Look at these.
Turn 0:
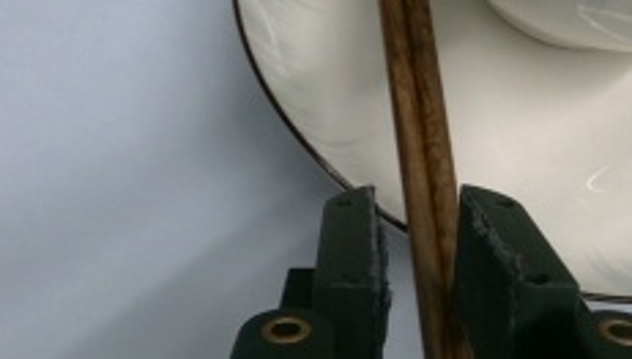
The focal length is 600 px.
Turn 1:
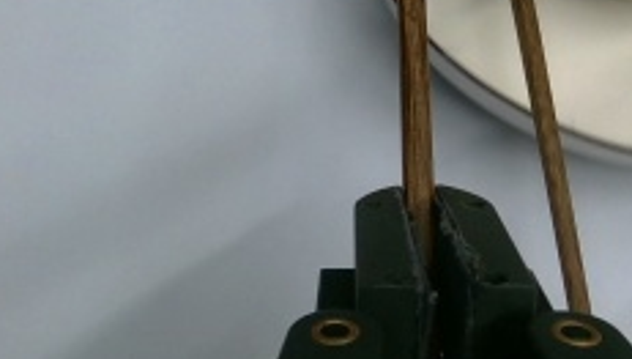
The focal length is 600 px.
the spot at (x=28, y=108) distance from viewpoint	19.1 cm
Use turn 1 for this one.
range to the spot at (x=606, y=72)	20.4 cm
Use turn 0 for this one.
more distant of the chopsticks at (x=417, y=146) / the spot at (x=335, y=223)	the chopsticks at (x=417, y=146)
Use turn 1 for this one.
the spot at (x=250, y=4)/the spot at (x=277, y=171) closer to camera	the spot at (x=277, y=171)
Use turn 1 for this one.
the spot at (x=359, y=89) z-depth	20.2 cm
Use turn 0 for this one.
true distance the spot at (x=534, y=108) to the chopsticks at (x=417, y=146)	7.7 cm
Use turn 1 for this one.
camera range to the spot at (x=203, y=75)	20.1 cm
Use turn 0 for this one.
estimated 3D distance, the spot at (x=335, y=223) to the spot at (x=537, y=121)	10.3 cm
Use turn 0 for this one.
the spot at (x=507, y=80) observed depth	17.6 cm
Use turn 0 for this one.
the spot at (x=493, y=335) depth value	7.8 cm
